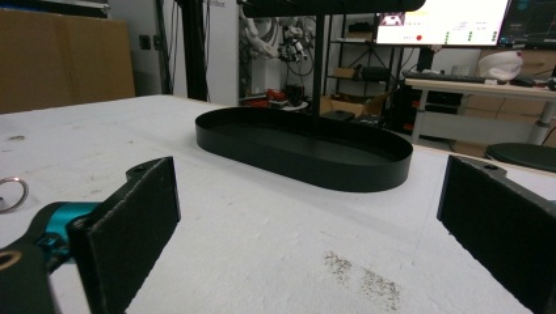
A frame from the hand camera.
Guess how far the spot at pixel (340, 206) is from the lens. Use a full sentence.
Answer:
Seen from the camera, the spot at pixel (340, 206) lies at a depth of 9.7 inches.
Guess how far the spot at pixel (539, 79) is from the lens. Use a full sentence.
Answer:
Seen from the camera, the spot at pixel (539, 79) lies at a depth of 46.3 inches.
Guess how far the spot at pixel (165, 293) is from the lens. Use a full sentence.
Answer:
Seen from the camera, the spot at pixel (165, 293) lies at a depth of 6.3 inches.
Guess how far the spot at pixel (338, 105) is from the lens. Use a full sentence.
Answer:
Seen from the camera, the spot at pixel (338, 105) lies at a depth of 102.3 inches.
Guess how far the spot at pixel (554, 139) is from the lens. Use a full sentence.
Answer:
Seen from the camera, the spot at pixel (554, 139) lies at a depth of 58.6 inches.
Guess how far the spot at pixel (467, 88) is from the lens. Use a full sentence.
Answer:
Seen from the camera, the spot at pixel (467, 88) lies at a depth of 52.2 inches.
